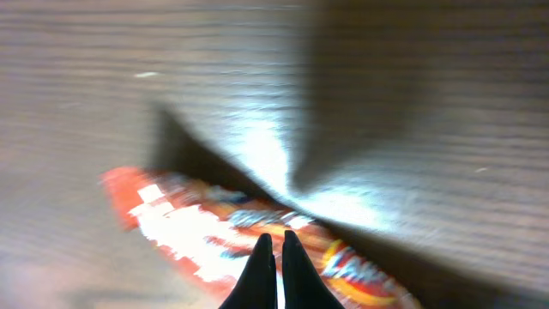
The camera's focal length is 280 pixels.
Question: I need to know which of the packet near (214, 232) and pixel (500, 121) is farther from the camera.
Answer: The packet near (214, 232)

Question: I need to know which of pixel (28, 140) and pixel (342, 177) is farther from the camera.
Answer: Pixel (28, 140)

Question: I need to know which of pixel (214, 53) and pixel (61, 78) is farther from the camera.
Answer: Pixel (61, 78)

Question: Let me know the depth of pixel (131, 127). Roughly is fine. Say it as you would aloud.
Answer: Eleven centimetres

Question: What is the distance between the camera and pixel (282, 184)? Roughly is fine. Say it as you would aloud.
Answer: Eleven centimetres

Question: Please determine how far apart pixel (131, 127) and the packet near (214, 232) are. Roughly is fine. Say it as you would aloud.
Answer: Five centimetres

